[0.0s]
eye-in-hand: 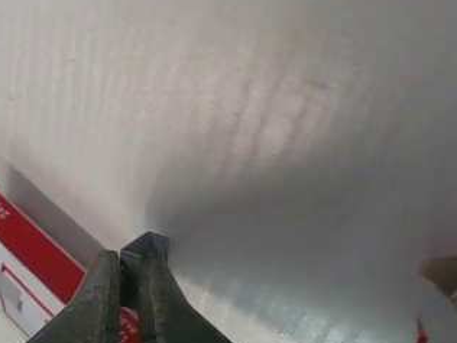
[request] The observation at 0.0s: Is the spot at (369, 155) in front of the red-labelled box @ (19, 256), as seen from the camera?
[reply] yes
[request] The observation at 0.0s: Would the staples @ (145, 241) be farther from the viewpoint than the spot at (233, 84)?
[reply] yes
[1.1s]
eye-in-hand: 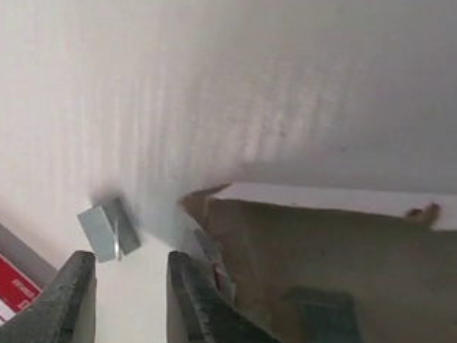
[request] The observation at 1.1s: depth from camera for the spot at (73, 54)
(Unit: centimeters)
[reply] 14.8 cm
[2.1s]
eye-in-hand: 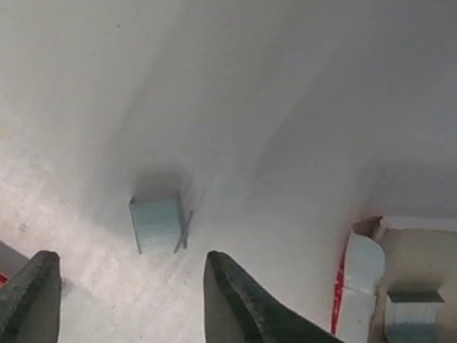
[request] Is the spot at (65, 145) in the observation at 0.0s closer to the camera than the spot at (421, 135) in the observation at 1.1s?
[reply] no
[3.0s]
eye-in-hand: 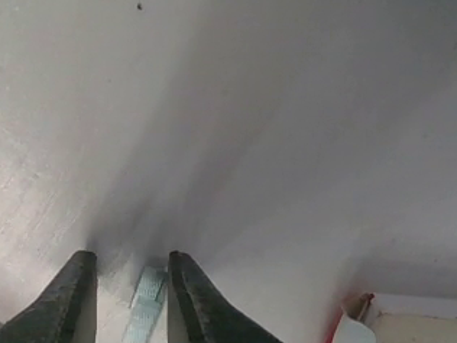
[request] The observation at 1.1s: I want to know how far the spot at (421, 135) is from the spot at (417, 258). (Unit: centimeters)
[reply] 2.1 cm
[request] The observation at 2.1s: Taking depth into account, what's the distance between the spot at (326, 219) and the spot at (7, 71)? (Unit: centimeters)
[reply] 9.0 cm
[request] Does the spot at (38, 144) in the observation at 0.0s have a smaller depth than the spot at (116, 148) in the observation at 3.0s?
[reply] no
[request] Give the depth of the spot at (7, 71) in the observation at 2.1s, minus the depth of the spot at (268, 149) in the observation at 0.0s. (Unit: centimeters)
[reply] 2.8 cm
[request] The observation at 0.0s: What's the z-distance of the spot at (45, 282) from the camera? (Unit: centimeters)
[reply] 15.9 cm
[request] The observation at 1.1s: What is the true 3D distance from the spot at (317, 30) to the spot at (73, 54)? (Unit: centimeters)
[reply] 6.7 cm
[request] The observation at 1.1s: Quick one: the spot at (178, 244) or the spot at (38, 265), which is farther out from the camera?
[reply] the spot at (38, 265)
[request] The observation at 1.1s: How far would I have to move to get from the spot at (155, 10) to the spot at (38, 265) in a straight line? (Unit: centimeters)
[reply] 10.2 cm
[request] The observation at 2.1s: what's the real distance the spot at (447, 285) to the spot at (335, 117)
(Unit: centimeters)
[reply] 5.5 cm
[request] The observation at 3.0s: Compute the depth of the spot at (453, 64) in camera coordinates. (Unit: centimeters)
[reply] 13.9 cm
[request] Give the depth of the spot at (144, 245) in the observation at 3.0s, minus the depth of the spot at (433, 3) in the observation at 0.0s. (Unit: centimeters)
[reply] 5.0 cm
